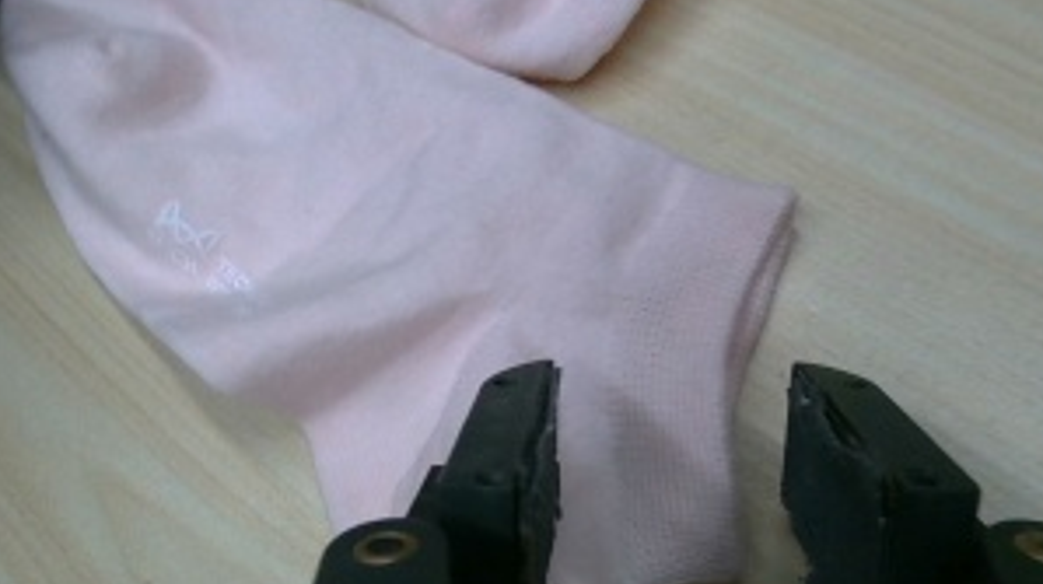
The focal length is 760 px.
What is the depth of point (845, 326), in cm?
12.3
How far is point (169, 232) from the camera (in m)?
0.15
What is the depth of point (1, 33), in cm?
16.3
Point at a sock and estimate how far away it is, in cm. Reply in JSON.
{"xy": [530, 15], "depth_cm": 14.1}
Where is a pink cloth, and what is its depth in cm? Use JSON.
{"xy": [365, 222], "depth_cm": 12.6}
